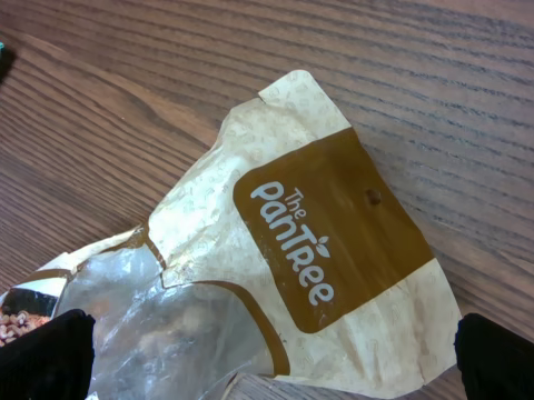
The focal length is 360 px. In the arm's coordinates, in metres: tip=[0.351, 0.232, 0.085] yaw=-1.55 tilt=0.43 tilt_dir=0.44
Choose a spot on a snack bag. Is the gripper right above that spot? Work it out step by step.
Snack bag: at (273, 279)
Where the gripper would land: (303, 287)
Gap right in the image ≈ -0.012 m
Gap up in the image ≈ 0.002 m
Image right, in the arm's axes = (cos(yaw), sin(yaw)) = (cos(-1.55), sin(-1.55)) = (0.021, -1.000)
Image up, in the arm's axes = (-sin(yaw), cos(yaw)) = (1.000, 0.021)
Move = gap right × image right + gap up × image up = -0.012 × (0.021, -1.000) + 0.002 × (1.000, 0.021) = (0.002, 0.012) m
Target = tip + move = (0.351, 0.232) + (0.002, 0.012) = (0.353, 0.244) m
Length of the move = √(0.002² + 0.012²) = 0.012 m
Lined up (within 0.02 m)? 0.012 < 0.02, so yes
